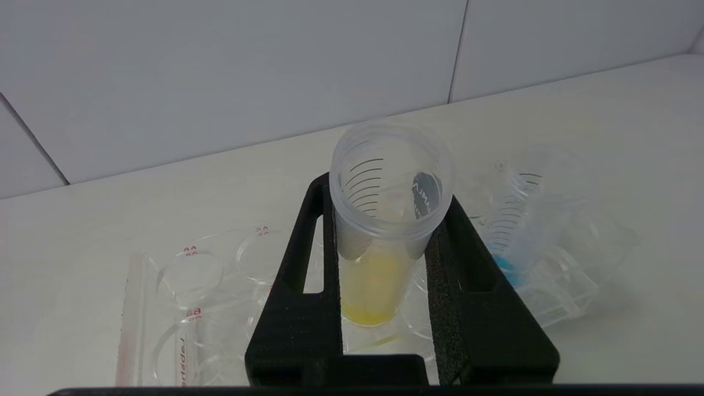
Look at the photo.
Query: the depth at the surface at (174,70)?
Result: In this image, the depth of the surface at (174,70) is roughly 29.2 cm.
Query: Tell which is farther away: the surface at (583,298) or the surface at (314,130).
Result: Between the surface at (583,298) and the surface at (314,130), the more distant from the lens is the surface at (314,130).
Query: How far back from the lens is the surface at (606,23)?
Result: The distance from the camera to the surface at (606,23) comes out to 42.0 cm.
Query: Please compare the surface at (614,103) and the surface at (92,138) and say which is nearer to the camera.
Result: The surface at (614,103) and the surface at (92,138) differ in depth, and the closer of them is the surface at (92,138).
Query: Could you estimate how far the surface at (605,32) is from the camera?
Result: From the viewpoint of this photo, the surface at (605,32) is 42.8 cm away.
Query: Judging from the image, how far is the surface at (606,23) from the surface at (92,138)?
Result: As the crow flies, the surface at (606,23) to the surface at (92,138) is 56.6 cm.
